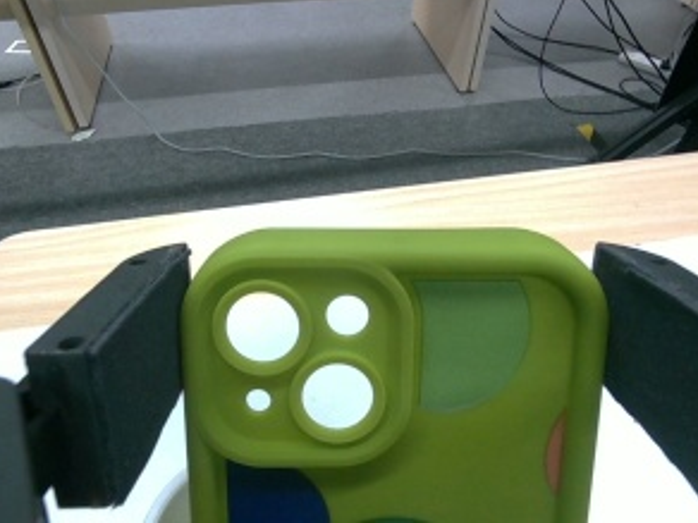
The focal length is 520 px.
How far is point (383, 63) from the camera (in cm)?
180.3
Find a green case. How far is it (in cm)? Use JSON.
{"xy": [393, 349], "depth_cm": 8.0}
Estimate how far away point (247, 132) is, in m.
1.522
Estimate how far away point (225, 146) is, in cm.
147.4
